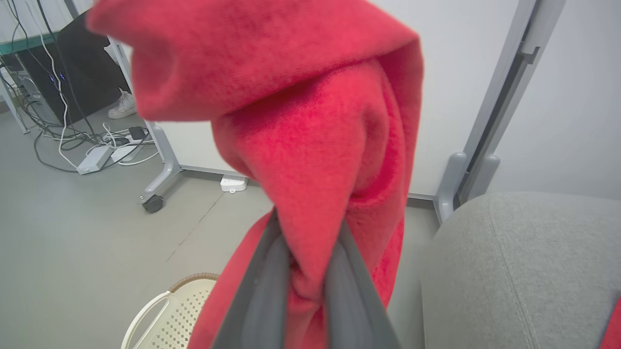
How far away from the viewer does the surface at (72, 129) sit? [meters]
About 1.313 m.
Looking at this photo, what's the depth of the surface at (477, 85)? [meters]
About 0.517 m.
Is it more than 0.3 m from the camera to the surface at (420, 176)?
Yes.
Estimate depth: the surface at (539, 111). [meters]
About 0.514 m.
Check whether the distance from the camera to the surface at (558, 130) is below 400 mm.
No.
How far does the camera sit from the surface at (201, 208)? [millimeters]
About 833 mm.
